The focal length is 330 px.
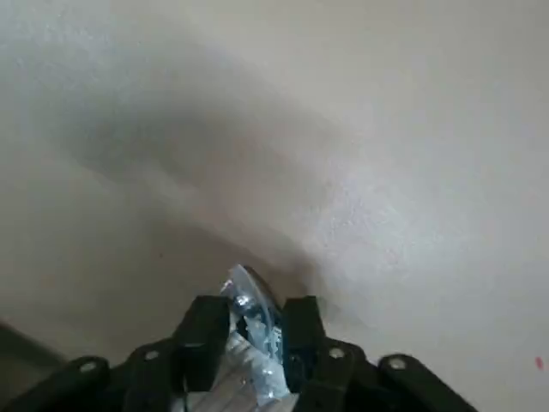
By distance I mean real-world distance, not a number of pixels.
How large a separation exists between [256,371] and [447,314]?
108 millimetres

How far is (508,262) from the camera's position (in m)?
0.177

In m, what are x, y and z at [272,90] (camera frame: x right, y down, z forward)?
(-0.002, -0.057, 0.159)

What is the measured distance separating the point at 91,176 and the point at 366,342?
166mm

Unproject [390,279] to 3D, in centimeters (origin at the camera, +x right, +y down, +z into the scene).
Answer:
(6.0, 3.7, 17.5)

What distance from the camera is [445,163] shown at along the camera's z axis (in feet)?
0.550

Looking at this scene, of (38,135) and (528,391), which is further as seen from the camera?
(528,391)

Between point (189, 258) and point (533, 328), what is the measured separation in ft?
0.630

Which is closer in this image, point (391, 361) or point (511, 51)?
point (391, 361)

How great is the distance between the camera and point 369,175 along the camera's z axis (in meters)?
0.167

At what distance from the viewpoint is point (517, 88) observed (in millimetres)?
164

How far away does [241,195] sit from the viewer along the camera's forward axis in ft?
0.543

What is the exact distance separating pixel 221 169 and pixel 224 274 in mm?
53

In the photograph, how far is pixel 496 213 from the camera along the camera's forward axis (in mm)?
173

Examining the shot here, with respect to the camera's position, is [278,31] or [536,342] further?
[536,342]

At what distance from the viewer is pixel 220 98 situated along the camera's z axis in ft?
0.520

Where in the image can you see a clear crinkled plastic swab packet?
(244, 292)

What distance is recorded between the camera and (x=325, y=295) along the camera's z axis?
175 millimetres
